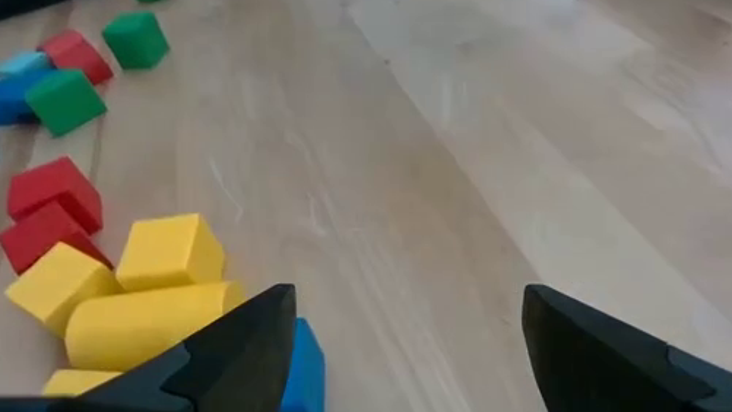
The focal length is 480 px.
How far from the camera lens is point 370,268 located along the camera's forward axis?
20.1 centimetres

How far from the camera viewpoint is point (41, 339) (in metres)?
0.20

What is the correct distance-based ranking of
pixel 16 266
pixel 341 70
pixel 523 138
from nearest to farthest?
pixel 16 266
pixel 523 138
pixel 341 70

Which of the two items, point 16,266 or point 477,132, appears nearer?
point 16,266

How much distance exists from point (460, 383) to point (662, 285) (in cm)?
8.4

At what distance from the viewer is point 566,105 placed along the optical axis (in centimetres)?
25.0

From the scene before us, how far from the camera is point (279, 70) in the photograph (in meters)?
0.32

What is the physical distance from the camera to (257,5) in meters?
0.40

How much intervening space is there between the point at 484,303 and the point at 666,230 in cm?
8.1

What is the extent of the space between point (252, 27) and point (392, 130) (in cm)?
18.5

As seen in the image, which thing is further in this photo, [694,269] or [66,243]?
[66,243]

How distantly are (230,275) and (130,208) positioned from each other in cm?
8.3

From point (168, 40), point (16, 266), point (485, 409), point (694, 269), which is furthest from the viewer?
point (168, 40)

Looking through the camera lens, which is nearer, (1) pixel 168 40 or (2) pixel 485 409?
(2) pixel 485 409

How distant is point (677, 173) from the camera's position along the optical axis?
0.21 metres

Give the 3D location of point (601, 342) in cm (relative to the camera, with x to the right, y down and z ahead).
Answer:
(3.8, 2.2, 7.6)

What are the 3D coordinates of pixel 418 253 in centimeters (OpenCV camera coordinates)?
(2.2, 2.0, 20.1)

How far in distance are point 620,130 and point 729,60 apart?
0.08 meters

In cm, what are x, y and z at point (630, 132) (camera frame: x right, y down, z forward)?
(12.8, -3.5, 23.0)

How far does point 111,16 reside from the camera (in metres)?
0.44

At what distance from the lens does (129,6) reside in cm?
45.2

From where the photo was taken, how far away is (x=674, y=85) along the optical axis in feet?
0.81
